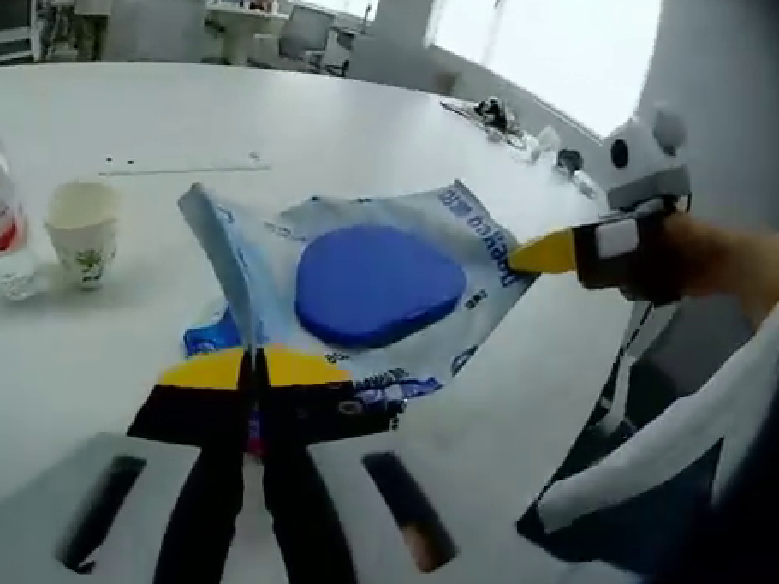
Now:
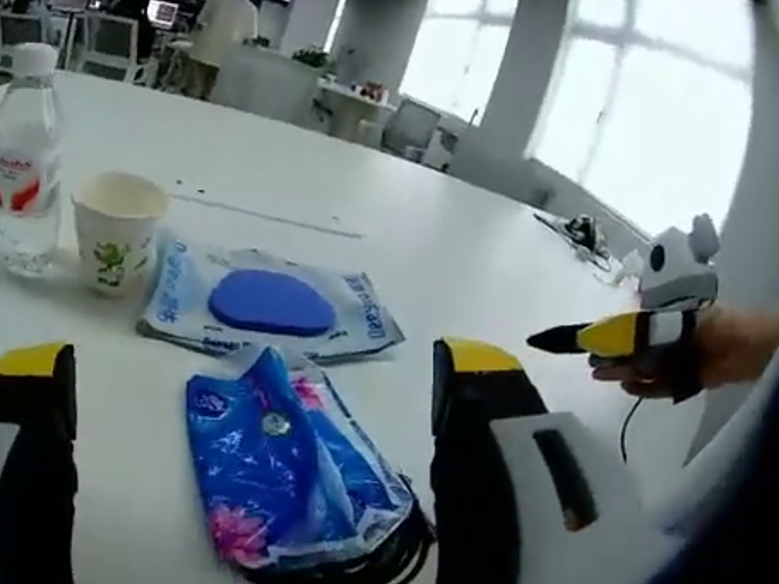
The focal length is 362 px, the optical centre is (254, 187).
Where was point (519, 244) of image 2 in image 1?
[433, 137]
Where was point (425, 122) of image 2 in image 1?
[319, 24]
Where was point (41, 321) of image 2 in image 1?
[54, 331]
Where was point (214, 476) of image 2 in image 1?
hidden
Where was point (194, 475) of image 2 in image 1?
hidden
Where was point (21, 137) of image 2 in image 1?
out of view
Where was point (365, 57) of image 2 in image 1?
out of view
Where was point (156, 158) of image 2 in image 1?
[80, 140]
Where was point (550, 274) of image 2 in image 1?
[463, 162]
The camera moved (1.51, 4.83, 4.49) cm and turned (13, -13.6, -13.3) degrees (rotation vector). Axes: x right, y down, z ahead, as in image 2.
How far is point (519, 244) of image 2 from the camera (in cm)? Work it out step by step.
Same point in image 1: (433, 137)
Lens distortion: too large to triangulate
Depth ≈ 69.8 cm
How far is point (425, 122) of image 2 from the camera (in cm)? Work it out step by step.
Same point in image 1: (319, 24)
Lens distortion: too large to triangulate
Depth ≈ 282.8 cm
